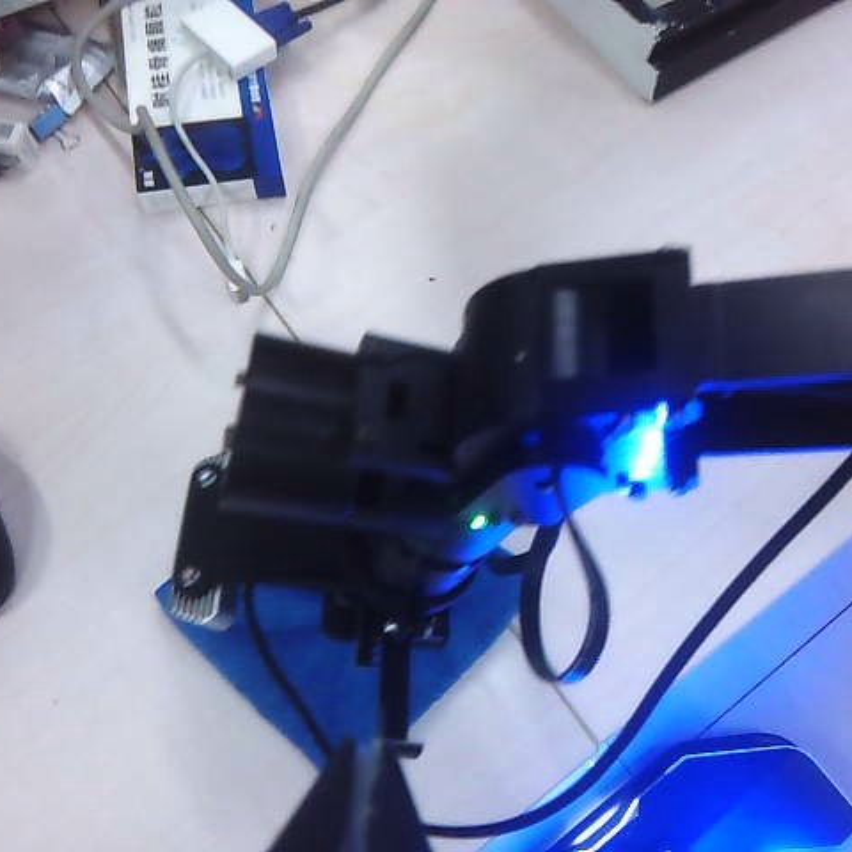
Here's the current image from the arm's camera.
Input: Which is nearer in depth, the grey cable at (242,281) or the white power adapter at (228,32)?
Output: grey cable
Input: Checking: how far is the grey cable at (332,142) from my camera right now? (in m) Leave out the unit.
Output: 0.586
